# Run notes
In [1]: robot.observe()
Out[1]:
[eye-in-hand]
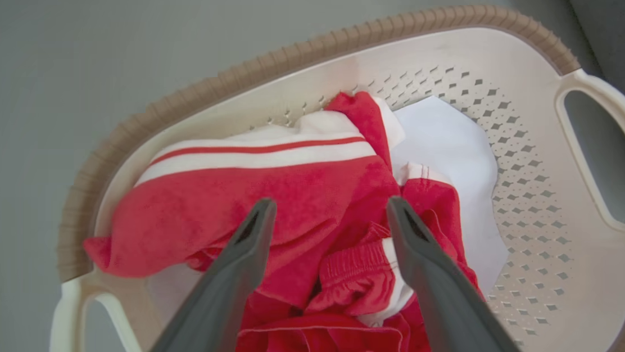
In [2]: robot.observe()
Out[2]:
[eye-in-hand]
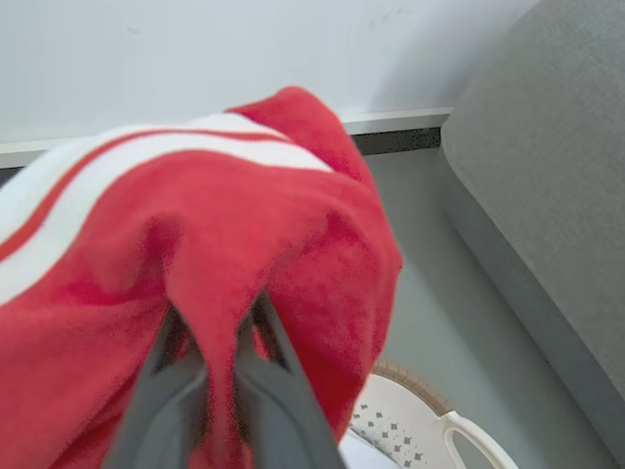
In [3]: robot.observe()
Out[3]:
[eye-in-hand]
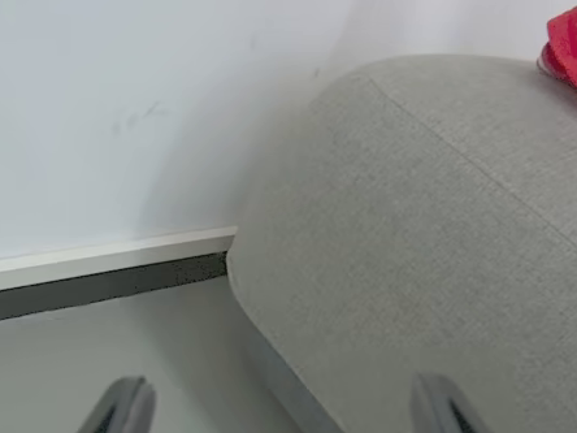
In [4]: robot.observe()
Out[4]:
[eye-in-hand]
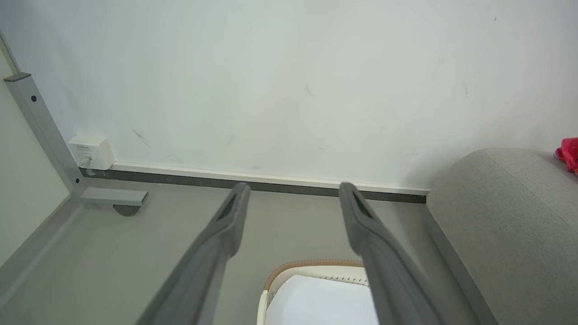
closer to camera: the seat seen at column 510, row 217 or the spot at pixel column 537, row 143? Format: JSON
{"estimate": "seat seen at column 510, row 217"}
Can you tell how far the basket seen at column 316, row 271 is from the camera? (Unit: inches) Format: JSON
{"estimate_in": 17.5}
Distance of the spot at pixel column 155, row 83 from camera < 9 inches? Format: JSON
{"estimate": false}
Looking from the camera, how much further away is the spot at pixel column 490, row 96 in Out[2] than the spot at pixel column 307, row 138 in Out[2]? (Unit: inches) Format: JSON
{"estimate_in": 17.2}
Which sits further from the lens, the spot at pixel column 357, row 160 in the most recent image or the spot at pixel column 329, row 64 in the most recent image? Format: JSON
{"estimate": "spot at pixel column 357, row 160 in the most recent image"}
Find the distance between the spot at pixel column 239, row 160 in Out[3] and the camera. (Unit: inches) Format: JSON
{"estimate_in": 26.7}
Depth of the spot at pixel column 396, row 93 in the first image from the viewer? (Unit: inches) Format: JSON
{"estimate_in": 8.6}
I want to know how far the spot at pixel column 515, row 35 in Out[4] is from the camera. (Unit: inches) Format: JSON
{"estimate_in": 19.7}
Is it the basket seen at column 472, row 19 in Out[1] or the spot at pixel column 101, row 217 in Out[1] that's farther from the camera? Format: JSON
{"estimate": "basket seen at column 472, row 19 in Out[1]"}
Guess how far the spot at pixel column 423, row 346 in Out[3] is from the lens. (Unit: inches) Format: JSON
{"estimate_in": 16.6}
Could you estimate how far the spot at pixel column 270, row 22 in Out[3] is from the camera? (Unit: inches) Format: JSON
{"estimate_in": 23.7}
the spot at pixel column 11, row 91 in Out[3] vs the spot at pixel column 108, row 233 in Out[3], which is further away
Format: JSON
{"estimate": "spot at pixel column 108, row 233 in Out[3]"}
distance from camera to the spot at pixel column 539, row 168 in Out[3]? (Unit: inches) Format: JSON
{"estimate_in": 16.7}
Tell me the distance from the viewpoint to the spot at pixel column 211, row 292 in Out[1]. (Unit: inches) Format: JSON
{"estimate_in": 2.8}
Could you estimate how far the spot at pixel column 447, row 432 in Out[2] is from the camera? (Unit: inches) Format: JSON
{"estimate_in": 14.3}
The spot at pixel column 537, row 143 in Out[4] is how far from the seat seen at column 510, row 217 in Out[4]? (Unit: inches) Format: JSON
{"estimate_in": 19.3}
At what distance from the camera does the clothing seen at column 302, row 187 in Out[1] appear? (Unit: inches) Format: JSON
{"estimate_in": 5.4}
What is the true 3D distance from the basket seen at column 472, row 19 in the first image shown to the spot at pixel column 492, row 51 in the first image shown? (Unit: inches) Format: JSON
{"estimate_in": 1.1}
